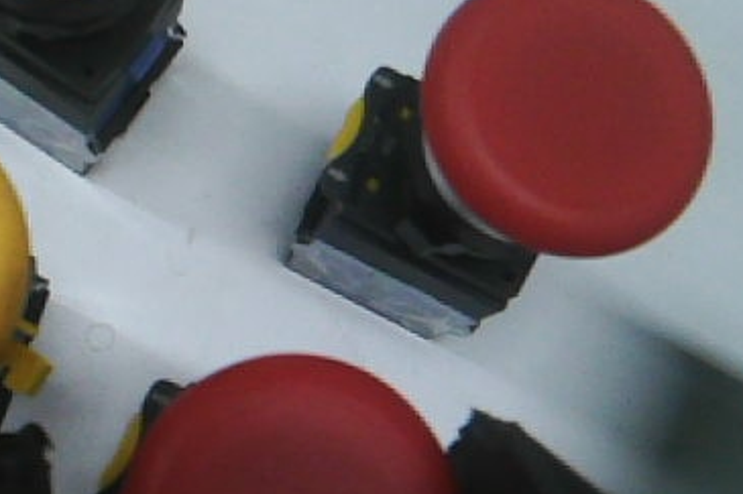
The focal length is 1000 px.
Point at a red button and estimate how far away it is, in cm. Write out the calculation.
Location: (562, 90)
Edge pixels: (433, 45), (699, 178)
Apparent span = √((699 − 433)² + (178 − 45)²) = 297 px
Actual span ≈ 3.7 cm
Distance from the camera = focal length × actual span / apparent span = 1000 × 3.7 / 297 = 12.5 cm
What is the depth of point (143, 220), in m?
0.19
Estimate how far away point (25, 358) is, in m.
0.15
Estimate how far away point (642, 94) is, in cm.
12.7
